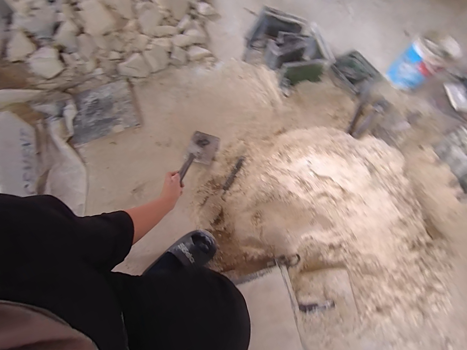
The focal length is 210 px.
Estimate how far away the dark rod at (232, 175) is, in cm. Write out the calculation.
Opposite edges: (243, 155), (223, 193)
Actual size ≈ 16.0 cm
Size in the image = √((243 - 223)² + (193 - 155)²) = 43 px
Distance = focal length × actual size / size in the image = 210 × 16.0 / 43 = 78.1 cm
